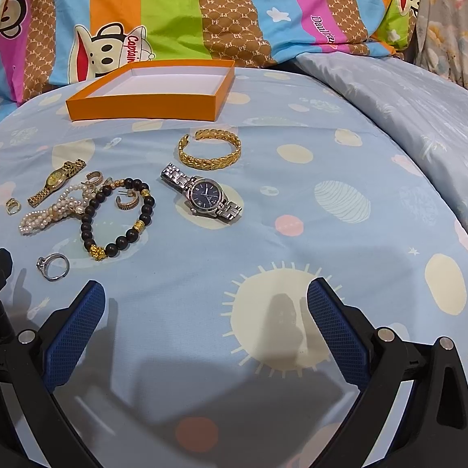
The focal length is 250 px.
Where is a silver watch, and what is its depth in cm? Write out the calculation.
Location: (206, 198)
Endpoints: (189, 204), (213, 180)
Span in pixels = √((213 - 189)² + (204 - 180)²) = 34 px
Actual span ≈ 2.4 cm
Distance from the camera = focal length × actual span / span in pixels = 250 × 2.4 / 34 = 17.6 cm
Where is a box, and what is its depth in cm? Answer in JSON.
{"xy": [116, 99], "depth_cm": 27.6}
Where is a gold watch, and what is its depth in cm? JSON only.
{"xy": [59, 176], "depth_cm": 20.6}
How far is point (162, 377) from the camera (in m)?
0.103
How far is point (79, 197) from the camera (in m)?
0.192
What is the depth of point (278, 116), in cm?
28.4
